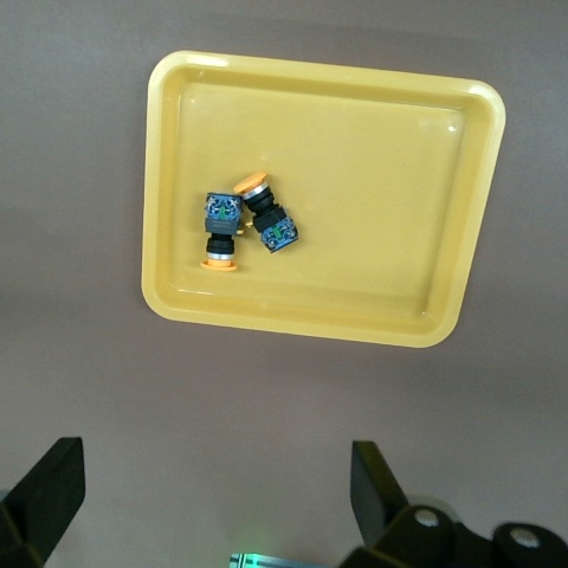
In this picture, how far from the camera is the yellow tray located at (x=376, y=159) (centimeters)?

46.2

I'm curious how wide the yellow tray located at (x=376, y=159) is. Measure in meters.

0.332

